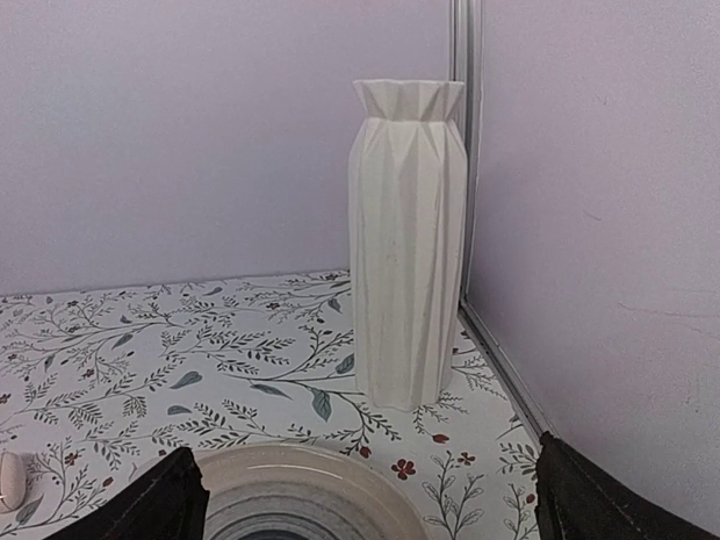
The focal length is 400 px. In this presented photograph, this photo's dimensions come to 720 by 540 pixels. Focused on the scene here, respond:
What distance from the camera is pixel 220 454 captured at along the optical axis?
23.2 cm

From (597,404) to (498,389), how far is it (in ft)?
0.293

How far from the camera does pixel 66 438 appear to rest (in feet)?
0.825

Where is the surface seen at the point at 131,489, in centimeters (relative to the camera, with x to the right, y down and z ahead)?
(-5.0, 4.8, 6.8)

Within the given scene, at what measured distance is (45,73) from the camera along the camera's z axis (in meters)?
0.352

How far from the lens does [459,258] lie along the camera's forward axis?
0.253 m

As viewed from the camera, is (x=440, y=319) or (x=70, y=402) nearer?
(x=440, y=319)

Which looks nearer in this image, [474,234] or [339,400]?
[339,400]

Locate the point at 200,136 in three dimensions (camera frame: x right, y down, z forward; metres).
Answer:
(-0.191, -0.159, 0.430)

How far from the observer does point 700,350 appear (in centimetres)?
15.5

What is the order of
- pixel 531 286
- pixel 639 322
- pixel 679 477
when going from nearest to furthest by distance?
pixel 679 477
pixel 639 322
pixel 531 286

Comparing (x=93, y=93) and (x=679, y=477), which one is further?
(x=93, y=93)

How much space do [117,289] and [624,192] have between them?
0.584 meters

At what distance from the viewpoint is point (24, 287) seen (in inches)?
18.40

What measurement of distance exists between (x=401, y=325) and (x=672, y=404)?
18.5cm

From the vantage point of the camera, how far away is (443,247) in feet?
0.783

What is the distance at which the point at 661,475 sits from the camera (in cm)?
17.2

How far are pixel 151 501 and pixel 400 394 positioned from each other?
0.242 m

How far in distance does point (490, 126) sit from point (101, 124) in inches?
18.45

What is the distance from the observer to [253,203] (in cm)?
47.6

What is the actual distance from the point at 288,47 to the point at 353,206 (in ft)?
0.885

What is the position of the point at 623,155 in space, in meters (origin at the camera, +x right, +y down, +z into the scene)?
(0.170, -0.074, 0.210)

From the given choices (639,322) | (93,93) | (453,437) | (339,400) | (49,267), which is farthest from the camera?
(49,267)
